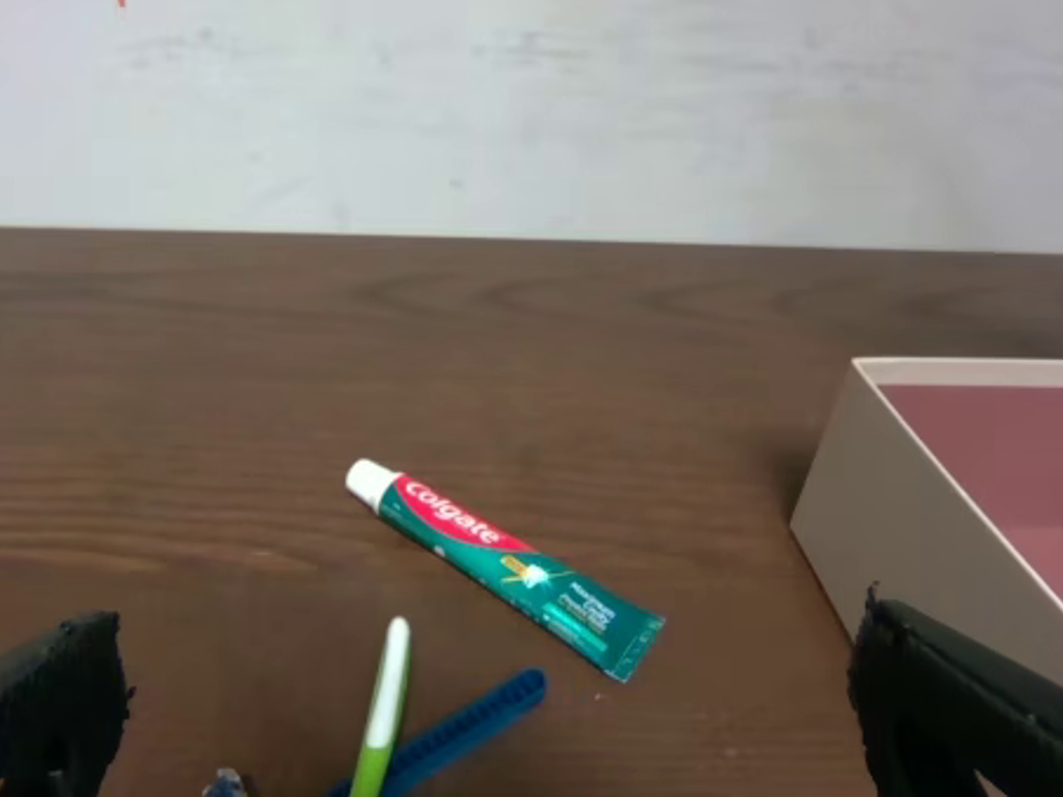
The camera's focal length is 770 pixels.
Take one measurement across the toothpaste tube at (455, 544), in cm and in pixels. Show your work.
True span ≈ 14.3 cm
Edge pixels: (347, 484), (646, 652)
Apparent span = √((646 - 347)² + (652 - 484)²) = 343 px
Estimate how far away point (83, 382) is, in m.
0.42
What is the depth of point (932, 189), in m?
0.61
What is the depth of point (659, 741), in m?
0.26
